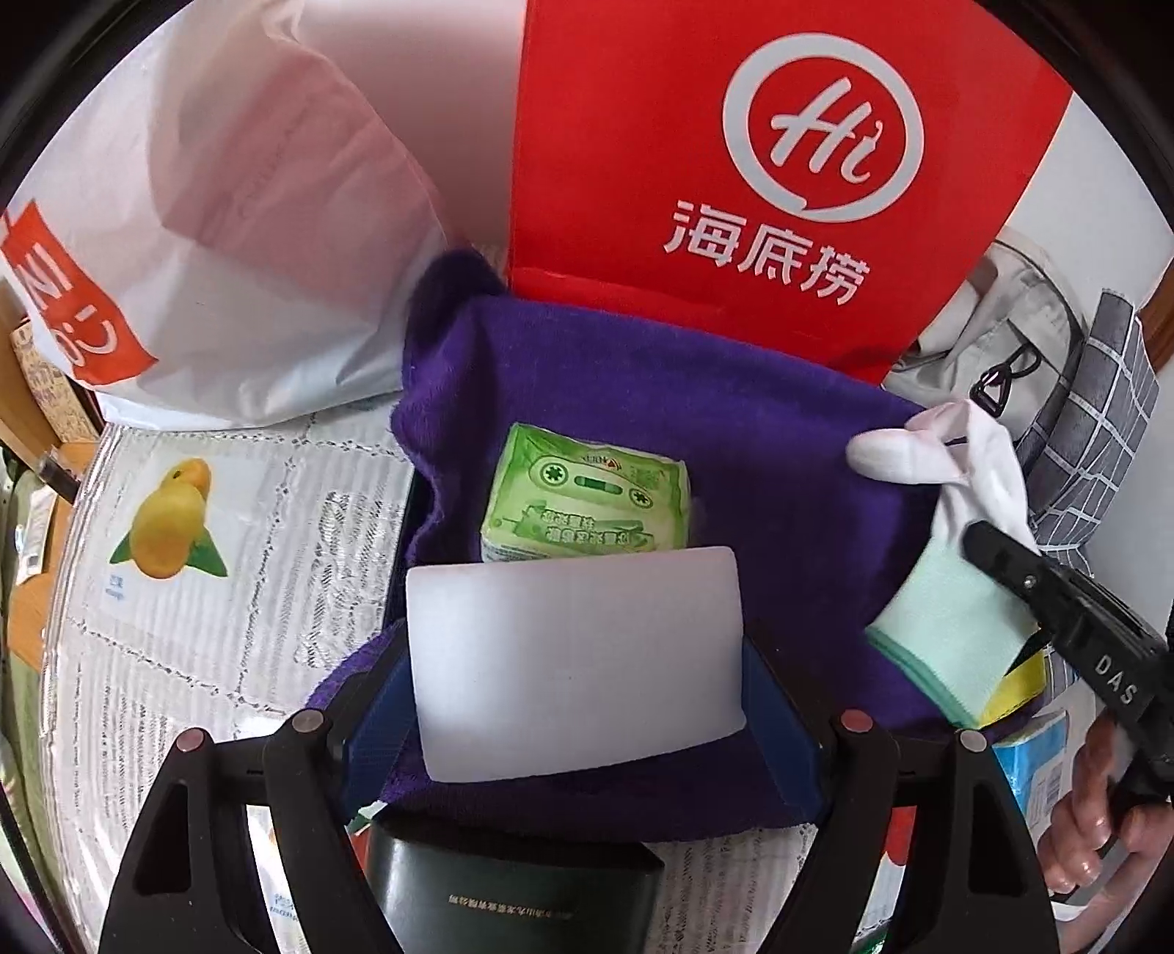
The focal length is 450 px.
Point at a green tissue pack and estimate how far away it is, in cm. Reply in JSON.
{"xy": [587, 505], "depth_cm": 15.7}
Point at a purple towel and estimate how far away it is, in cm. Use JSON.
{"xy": [770, 454], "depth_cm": 21.8}
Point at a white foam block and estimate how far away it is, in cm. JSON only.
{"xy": [571, 631], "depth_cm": 9.8}
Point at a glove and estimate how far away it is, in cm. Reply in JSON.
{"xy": [962, 469], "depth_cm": 13.4}
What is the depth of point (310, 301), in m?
0.129
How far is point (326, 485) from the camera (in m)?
0.180
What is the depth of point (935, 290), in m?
0.155
